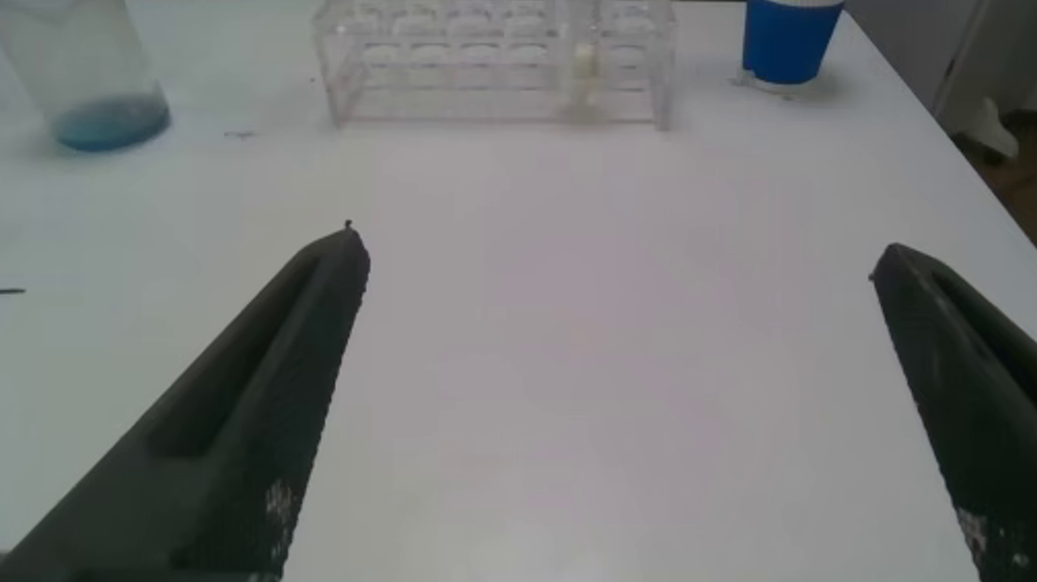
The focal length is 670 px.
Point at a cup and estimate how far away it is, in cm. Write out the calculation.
Position in the image: (797, 3)
Opposite edges: (747, 13), (835, 20)
Size in the image = √((835 - 747)² + (20 - 13)²) = 88 px
True size ≈ 6.2 cm
Distance from the camera = focal length · true size / size in the image = 670 · 6.2 / 88 = 47.2 cm
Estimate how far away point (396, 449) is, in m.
0.283
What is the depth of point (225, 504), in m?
0.073
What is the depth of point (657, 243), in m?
0.380
